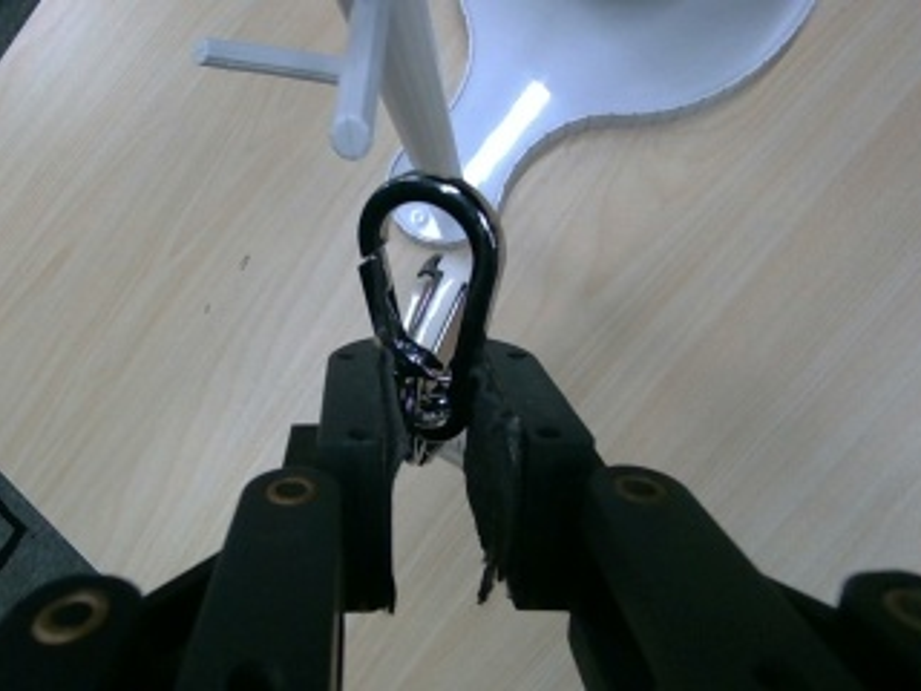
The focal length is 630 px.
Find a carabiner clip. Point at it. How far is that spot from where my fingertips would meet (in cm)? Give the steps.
Where the fingertips would meet: pixel (430, 387), depth ≈ 11.4 cm
Carabiner clip: pixel (433, 381), depth ≈ 10.7 cm
Ahead = object depth − fingertip depth = 10.7 − 11.4 = -0.7 cm
Right of the fingertips ≈ 0.0 cm
Down from the fingertips ≈ -0.1 cm
Distance = √(ahead² + right² + down²) = √((-0.7)² + 0.0² + (-0.1)²) = 0.7 cm
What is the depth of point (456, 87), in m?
0.319
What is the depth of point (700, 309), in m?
0.297
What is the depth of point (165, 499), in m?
0.343
